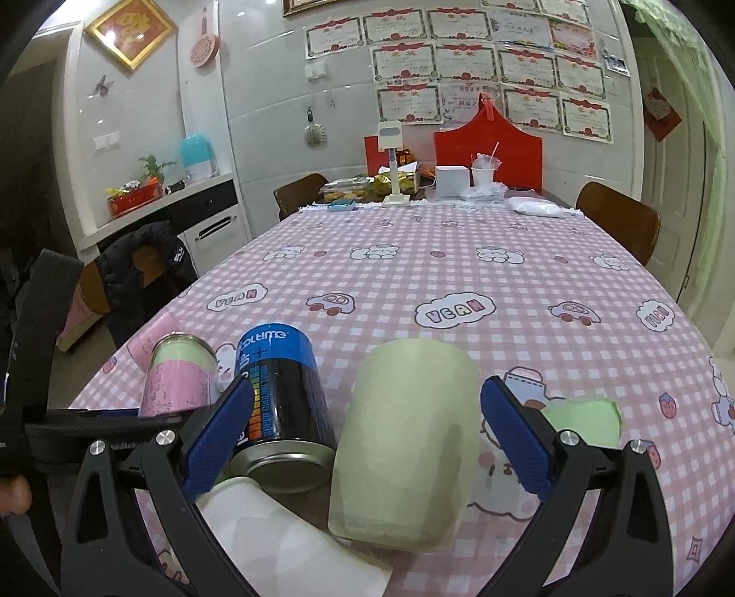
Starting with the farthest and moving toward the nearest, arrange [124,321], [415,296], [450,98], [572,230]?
[450,98] > [124,321] > [572,230] > [415,296]

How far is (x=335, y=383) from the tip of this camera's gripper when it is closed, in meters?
0.118

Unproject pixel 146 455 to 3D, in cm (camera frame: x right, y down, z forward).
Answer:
(-6.1, 4.4, 5.2)

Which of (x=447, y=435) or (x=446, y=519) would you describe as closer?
(x=446, y=519)

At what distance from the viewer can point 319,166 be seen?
4.079 feet

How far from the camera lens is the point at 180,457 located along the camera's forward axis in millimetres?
60

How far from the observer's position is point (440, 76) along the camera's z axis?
883 mm

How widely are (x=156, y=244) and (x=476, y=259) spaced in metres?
1.026

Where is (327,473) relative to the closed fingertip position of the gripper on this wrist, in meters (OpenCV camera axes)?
(-0.023, 0.060, 0.006)

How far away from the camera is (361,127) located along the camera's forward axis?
1.096 m

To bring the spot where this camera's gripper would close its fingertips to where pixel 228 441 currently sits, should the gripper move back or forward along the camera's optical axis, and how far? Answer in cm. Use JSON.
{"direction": "back", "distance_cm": 4.4}

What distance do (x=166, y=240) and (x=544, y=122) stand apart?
158.0 cm

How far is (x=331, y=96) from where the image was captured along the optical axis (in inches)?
40.88

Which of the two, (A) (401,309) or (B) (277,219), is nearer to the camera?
(A) (401,309)

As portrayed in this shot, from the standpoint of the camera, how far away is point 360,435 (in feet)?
0.398

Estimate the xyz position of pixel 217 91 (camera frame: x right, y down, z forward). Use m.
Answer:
(-0.810, -1.136, 1.073)

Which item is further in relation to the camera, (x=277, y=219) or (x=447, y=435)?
(x=277, y=219)

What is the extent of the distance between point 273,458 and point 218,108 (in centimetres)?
169.6

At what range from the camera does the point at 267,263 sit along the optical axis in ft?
1.578

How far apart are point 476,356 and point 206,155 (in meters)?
1.628

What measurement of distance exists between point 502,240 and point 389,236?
214 mm

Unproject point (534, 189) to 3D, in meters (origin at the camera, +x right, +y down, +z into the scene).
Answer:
(0.628, -0.412, 0.870)

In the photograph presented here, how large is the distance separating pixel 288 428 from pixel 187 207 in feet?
4.402

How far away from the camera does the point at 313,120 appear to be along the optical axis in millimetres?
1120

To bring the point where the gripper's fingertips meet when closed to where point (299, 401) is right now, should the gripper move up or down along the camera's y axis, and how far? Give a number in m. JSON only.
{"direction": "down", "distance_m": 0.022}

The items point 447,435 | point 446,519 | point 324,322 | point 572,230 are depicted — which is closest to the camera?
point 446,519

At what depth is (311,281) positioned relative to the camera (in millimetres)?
405
